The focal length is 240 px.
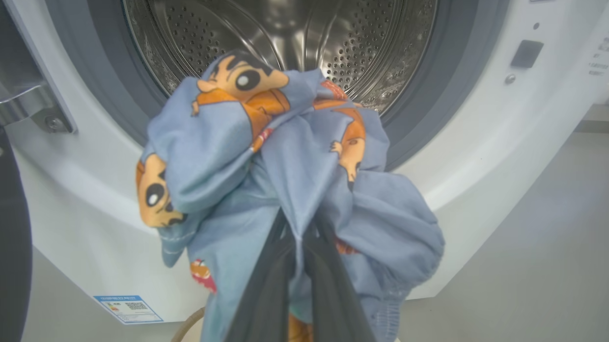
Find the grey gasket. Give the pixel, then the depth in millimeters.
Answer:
[433,105], 226 millimeters

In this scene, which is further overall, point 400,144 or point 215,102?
point 400,144

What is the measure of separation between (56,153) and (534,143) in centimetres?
45.7

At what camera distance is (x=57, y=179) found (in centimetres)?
20.5

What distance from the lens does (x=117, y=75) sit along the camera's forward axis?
17.6 centimetres

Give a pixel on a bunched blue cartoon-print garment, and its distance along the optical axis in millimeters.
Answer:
(287, 153), 87 millimeters

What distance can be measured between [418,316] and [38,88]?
1.985ft

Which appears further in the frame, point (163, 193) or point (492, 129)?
point (492, 129)

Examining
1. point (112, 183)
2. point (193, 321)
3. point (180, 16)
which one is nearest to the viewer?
point (112, 183)

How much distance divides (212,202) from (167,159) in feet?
0.071

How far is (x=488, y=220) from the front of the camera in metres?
0.323

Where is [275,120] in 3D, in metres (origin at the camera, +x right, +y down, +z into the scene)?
(-0.011, -0.019, 0.093)

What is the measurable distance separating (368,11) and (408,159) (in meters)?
0.368

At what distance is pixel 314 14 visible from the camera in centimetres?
44.7

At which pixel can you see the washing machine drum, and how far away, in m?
(282, 37), 0.464 m

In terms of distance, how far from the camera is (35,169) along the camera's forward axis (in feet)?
0.642

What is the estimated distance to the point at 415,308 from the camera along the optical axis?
0.469m

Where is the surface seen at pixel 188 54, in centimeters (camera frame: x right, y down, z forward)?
(-23.4, -23.6, 47.8)

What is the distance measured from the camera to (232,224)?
0.302ft

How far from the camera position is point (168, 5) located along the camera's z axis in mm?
417
